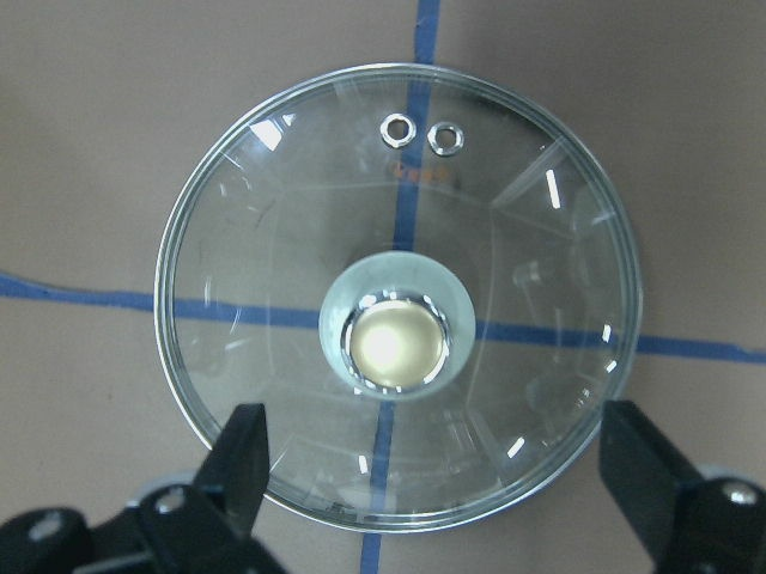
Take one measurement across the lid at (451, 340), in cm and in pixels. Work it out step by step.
True span ≈ 24.1 cm
Endpoints: (218, 143), (580, 450)
Span in pixels = √((580 - 218)² + (450 - 143)²) = 475 px
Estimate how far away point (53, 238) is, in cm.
27.7
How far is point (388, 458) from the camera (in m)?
0.299
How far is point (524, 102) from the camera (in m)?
0.262
